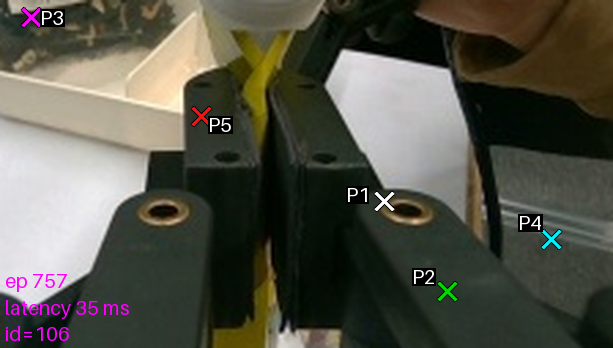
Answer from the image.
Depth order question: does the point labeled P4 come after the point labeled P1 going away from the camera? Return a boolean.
true
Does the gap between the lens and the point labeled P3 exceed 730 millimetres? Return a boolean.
false
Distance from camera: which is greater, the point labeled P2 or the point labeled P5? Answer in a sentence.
Of the point labeled P2 and the point labeled P5, the more distant from the viewpoint is the point labeled P5.
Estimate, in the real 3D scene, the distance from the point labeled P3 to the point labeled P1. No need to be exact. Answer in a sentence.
The straight-line distance between the point labeled P3 and the point labeled P1 is 417 millimetres.
